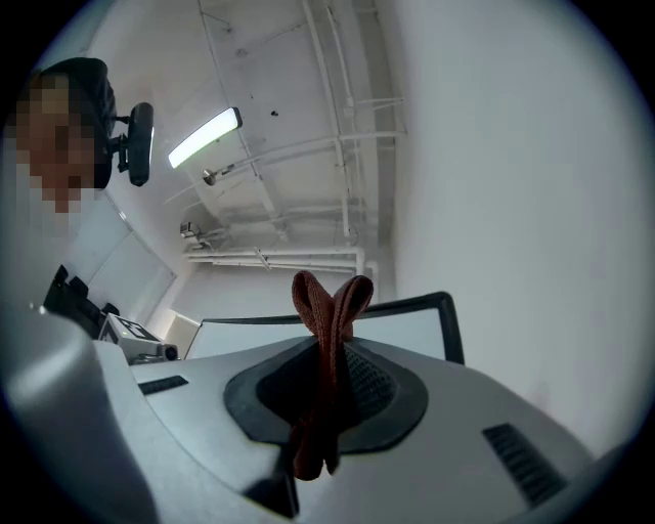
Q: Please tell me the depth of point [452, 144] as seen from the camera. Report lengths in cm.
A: 38.5cm
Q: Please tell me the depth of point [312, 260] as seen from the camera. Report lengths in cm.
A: 193.1cm
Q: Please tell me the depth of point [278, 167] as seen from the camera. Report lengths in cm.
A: 192.0cm
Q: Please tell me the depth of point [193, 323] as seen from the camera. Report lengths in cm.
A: 191.8cm
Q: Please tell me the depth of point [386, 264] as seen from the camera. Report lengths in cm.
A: 199.4cm
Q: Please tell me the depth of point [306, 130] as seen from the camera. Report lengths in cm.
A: 156.2cm
